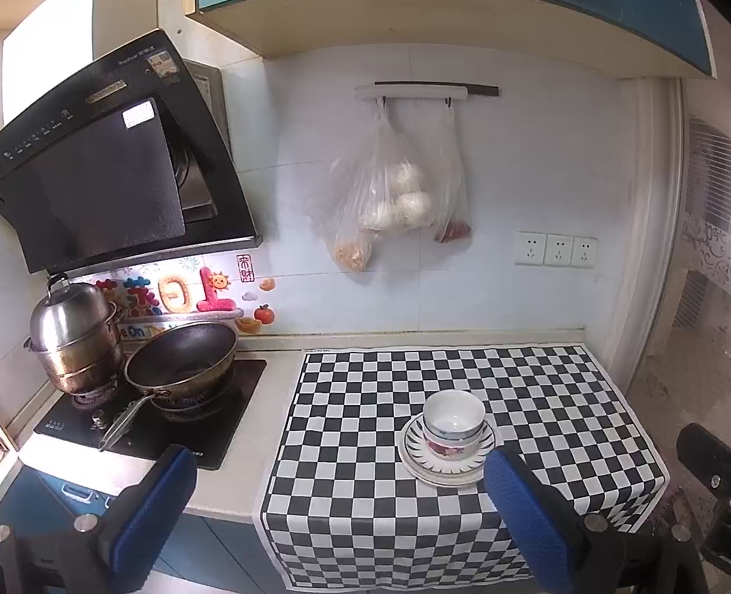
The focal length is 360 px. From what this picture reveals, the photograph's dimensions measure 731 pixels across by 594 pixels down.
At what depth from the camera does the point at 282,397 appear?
2.715 feet

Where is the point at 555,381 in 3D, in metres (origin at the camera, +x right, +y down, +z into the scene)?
(0.505, 0.206, 0.815)

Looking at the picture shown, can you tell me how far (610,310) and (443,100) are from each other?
2.585ft

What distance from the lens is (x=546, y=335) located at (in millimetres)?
981

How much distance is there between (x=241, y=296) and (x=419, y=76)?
2.621 ft

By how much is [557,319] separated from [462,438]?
61.0cm

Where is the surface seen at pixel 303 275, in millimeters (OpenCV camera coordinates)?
(-175, -64, 988)

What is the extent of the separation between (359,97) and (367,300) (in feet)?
1.805

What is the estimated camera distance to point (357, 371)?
905 mm

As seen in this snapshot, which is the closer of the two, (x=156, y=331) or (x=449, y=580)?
(x=449, y=580)

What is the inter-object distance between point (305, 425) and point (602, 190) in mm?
994

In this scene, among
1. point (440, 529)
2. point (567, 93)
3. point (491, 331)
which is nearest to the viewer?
point (440, 529)

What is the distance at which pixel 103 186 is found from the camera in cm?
70.0

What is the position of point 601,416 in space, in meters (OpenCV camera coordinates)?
(0.579, 0.263, 0.677)

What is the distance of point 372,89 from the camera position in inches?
28.26

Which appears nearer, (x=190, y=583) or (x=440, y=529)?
(x=440, y=529)

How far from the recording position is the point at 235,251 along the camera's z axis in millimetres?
976

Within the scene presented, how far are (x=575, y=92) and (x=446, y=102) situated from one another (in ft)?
1.220

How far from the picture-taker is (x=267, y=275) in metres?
0.997

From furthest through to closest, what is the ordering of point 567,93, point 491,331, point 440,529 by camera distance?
point 491,331 → point 567,93 → point 440,529

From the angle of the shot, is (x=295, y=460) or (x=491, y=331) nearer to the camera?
(x=295, y=460)

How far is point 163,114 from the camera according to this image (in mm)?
629

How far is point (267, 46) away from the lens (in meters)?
0.641
